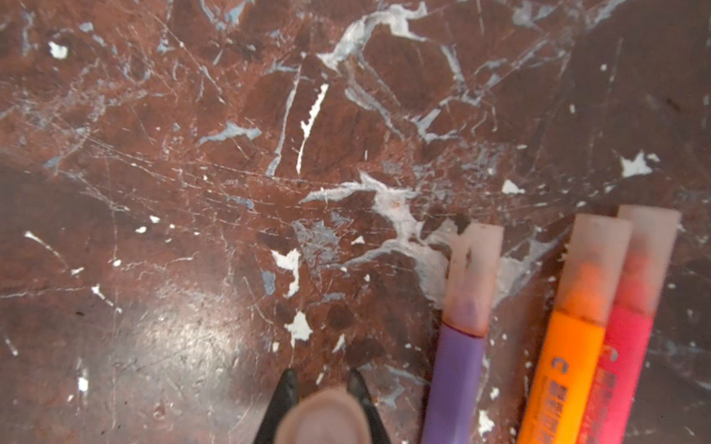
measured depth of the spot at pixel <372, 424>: 7.3 cm
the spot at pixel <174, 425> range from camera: 10.9 cm
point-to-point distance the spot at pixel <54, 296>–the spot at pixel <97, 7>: 9.9 cm
